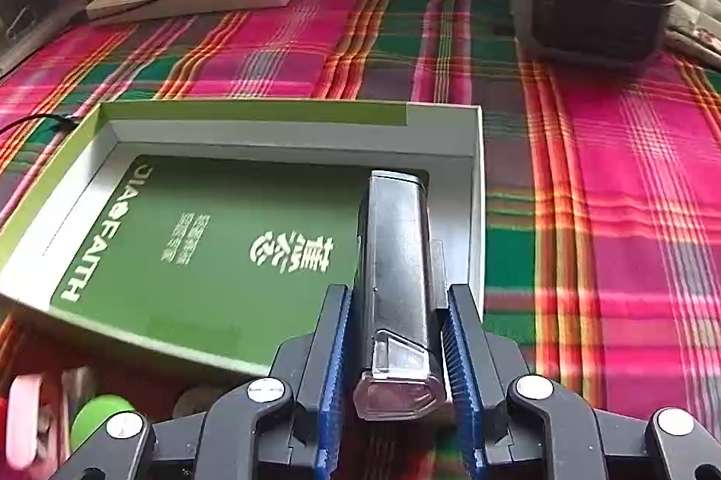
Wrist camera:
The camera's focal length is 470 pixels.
Tell me if the black lighter would slide into a 4.5 centimetres opening without touching the sides. Write 1 for yes and 0 for no.
1
Give the depth of the black lighter relative to the camera. Answer in cm. Leave out the unit.
11.4
I want to know how far the tray is from the camera. Answer in cm. Leave out the unit.
26.1
